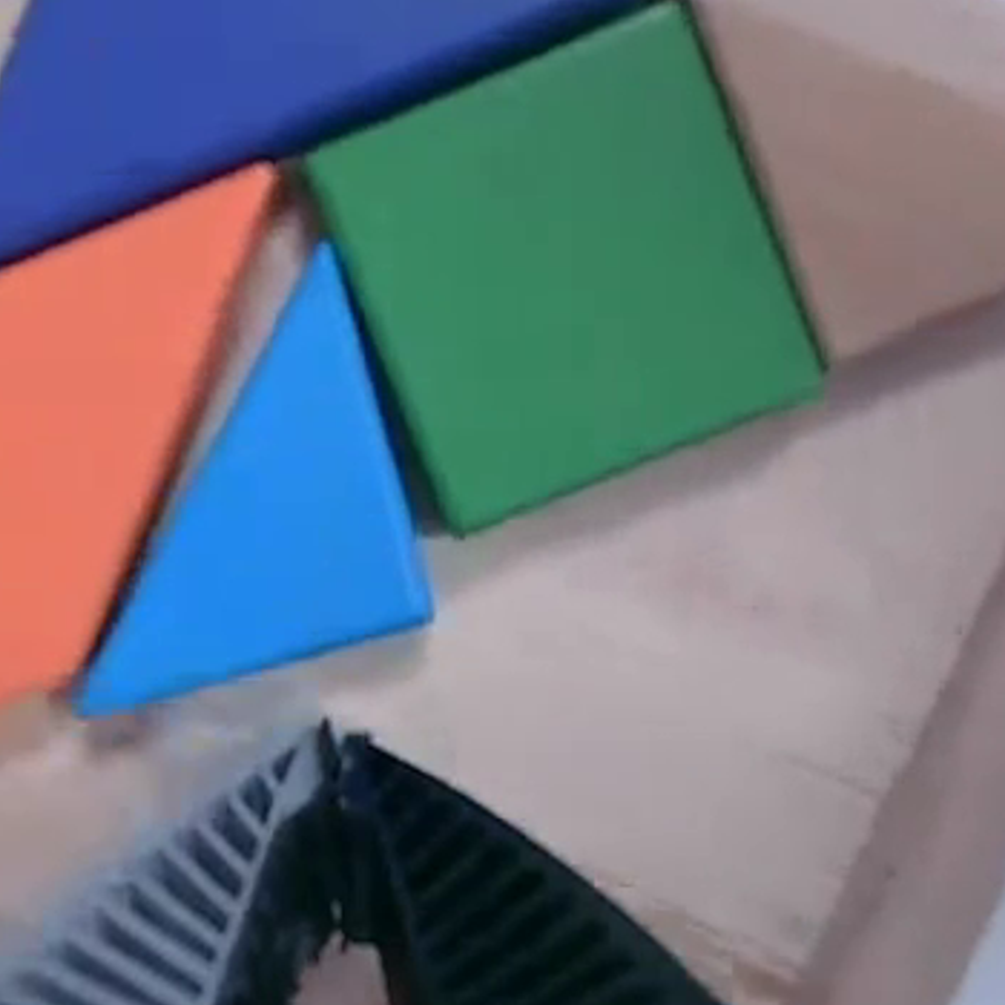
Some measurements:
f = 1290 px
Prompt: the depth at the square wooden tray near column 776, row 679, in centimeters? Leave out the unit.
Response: 13.2

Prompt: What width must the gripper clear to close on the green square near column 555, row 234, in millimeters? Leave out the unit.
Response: 40

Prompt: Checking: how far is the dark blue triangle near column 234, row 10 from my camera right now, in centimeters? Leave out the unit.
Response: 12.7

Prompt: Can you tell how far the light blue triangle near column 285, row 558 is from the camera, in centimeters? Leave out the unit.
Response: 12.8

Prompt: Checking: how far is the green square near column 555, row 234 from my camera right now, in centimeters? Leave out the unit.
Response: 12.6

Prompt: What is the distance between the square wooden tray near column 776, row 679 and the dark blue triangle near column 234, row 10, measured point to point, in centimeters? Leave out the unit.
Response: 8.6

